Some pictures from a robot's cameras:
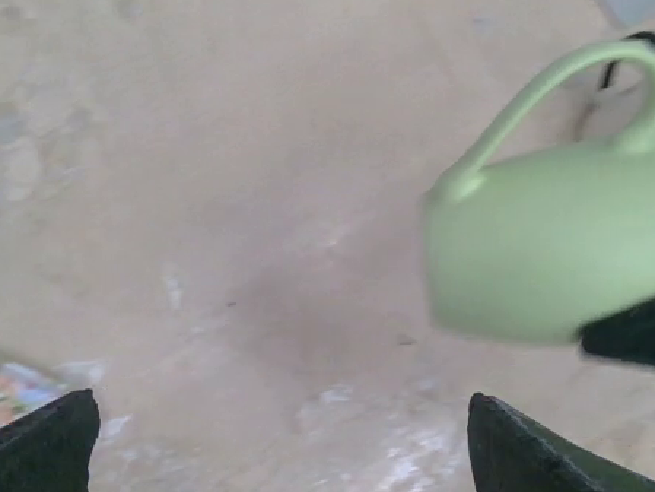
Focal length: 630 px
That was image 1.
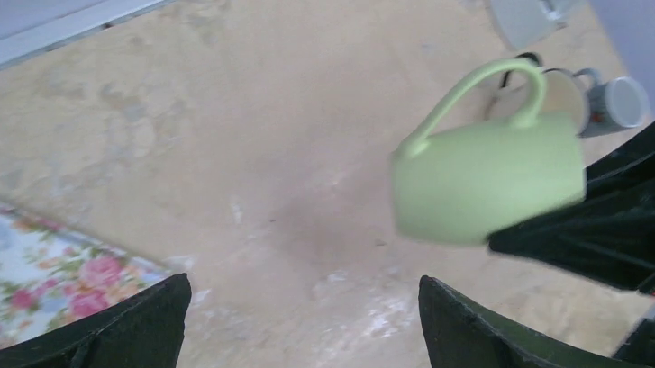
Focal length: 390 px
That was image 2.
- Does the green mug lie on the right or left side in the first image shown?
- Right.
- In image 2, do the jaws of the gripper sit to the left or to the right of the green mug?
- Left.
